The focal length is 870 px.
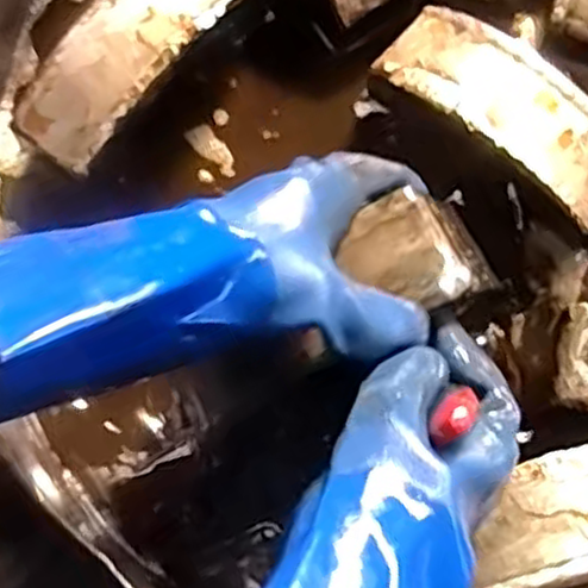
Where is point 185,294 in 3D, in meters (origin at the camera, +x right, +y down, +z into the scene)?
(-0.044, 0.000, 0.352)

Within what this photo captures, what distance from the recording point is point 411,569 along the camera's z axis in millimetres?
319

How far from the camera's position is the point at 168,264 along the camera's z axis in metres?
0.349

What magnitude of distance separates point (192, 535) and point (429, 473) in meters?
0.199

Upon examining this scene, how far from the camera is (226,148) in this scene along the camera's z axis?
0.545 meters

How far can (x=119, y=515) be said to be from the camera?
498mm

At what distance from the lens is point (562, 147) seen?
484 mm

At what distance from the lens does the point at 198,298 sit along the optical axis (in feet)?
1.167

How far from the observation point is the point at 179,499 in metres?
0.502

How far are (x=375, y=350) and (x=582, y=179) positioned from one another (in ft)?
0.592

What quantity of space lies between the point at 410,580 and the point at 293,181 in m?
0.185

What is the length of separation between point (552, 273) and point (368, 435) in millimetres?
211

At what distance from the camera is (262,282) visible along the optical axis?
369mm

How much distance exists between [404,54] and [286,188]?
15.8cm

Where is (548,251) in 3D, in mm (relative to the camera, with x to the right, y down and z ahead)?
(152, -25, 517)

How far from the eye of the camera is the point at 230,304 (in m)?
0.366

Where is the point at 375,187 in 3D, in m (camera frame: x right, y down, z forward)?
(0.041, -0.053, 0.431)

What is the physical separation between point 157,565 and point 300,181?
0.235 meters
